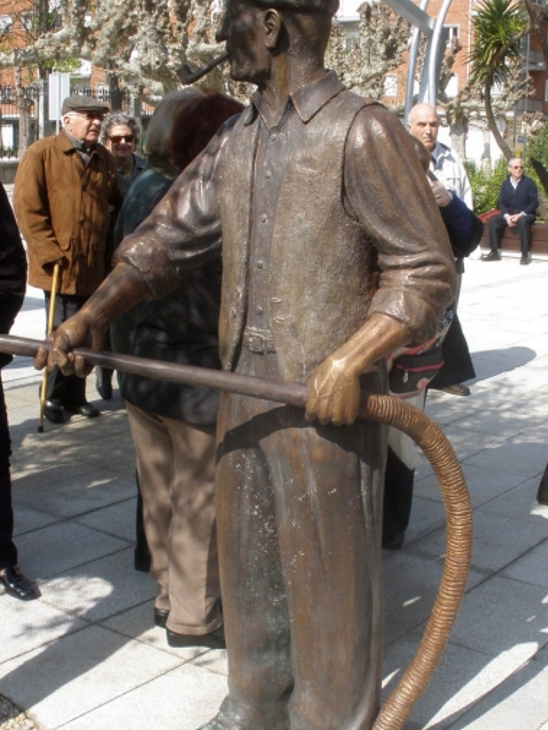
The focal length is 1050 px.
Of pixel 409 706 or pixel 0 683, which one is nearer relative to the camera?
pixel 409 706

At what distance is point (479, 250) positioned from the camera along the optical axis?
55.8ft

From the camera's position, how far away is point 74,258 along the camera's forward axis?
21.7ft

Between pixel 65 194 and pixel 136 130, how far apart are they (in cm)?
143

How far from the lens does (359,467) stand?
2.66 m

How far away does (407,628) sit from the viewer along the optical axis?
3861 millimetres

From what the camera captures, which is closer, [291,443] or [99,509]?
[291,443]

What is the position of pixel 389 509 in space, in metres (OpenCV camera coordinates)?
(0.51, 0.64, 4.64)

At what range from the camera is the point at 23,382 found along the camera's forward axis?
7.84 metres

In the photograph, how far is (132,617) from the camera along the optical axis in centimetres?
396

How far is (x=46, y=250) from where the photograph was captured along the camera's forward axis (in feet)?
21.3

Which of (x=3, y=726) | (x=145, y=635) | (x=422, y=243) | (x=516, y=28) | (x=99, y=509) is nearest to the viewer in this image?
(x=422, y=243)

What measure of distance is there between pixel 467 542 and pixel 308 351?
647 millimetres

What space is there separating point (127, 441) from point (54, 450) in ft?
1.46

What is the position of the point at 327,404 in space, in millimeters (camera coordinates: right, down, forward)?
(121, 89, 2384)

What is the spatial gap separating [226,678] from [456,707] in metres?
0.76

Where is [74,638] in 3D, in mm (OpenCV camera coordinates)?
(-722, 989, 3784)

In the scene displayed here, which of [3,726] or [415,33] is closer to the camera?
[3,726]

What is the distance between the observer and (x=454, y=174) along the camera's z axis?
730cm

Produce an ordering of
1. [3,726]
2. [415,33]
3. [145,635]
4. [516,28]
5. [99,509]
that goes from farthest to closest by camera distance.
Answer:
[516,28], [415,33], [99,509], [145,635], [3,726]

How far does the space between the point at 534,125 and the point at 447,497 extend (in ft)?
127

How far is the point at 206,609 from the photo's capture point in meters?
3.65

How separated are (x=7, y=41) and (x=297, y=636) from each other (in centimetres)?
3732
